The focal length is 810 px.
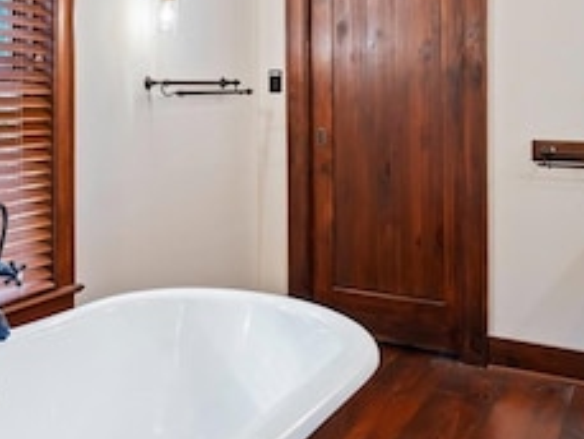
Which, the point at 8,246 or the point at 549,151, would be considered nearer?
the point at 8,246

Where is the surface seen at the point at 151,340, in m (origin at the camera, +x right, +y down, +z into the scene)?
(-0.42, 0.36, 2.40)

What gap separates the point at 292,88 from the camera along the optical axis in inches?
164

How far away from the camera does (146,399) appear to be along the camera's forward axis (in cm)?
237

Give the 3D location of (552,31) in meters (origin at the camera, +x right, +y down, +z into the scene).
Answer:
(1.06, -0.81, 3.73)

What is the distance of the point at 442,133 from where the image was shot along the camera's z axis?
3.95 metres

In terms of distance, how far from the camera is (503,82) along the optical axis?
150 inches

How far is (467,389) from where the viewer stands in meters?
3.69

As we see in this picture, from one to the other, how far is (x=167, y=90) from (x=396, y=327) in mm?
1632

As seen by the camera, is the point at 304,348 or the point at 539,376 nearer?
the point at 304,348

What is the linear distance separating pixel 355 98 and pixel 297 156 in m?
0.41

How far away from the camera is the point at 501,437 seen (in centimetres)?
323

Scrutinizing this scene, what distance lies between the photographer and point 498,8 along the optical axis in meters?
3.79

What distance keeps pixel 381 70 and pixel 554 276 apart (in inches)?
45.7

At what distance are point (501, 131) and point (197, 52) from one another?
53.8 inches

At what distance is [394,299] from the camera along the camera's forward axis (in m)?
4.14

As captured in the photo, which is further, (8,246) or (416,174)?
(416,174)

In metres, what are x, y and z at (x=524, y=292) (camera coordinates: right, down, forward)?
(0.95, 0.29, 3.89)

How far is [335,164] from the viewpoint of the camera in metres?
4.17

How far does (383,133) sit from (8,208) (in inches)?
81.4

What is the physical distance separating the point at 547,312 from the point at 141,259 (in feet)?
5.78
